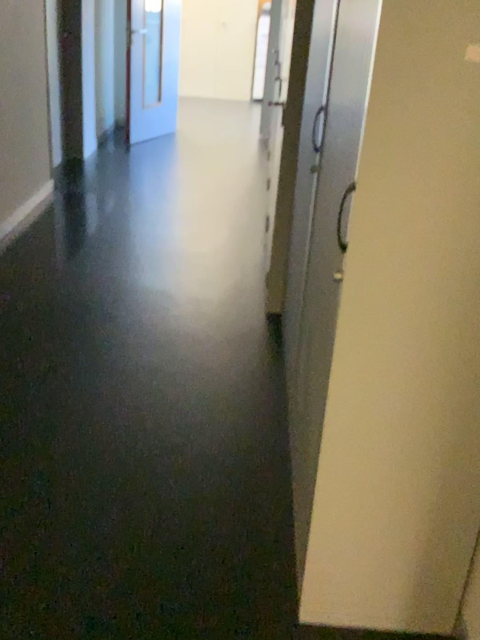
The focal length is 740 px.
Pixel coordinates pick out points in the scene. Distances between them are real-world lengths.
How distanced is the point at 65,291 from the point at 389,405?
2533 millimetres

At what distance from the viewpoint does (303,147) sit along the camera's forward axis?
3013mm

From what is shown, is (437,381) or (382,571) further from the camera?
(382,571)

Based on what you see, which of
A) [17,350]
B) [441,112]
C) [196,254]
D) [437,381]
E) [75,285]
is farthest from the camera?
[196,254]

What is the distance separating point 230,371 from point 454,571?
148 centimetres

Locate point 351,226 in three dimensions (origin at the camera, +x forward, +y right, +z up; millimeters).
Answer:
(1546, 231, 194)

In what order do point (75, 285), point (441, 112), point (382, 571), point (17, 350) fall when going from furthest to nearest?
point (75, 285) → point (17, 350) → point (382, 571) → point (441, 112)

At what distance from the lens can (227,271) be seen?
4190 mm

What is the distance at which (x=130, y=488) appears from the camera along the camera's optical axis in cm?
240

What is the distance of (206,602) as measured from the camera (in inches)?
78.4

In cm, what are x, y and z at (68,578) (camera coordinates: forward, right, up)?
(203, -47, -71)

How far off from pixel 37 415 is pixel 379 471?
1480 mm

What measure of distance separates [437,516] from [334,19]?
136cm

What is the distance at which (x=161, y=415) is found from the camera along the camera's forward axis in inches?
111

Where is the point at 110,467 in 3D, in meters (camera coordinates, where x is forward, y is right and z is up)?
(2.49, -0.44, -0.50)

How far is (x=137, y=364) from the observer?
3.16 metres

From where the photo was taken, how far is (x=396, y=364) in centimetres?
160

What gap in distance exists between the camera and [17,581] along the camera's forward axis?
6.61ft

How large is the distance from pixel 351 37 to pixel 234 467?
1416mm

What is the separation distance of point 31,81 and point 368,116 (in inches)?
154

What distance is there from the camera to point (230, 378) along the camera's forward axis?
3.10m

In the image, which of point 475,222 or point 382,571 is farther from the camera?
point 382,571
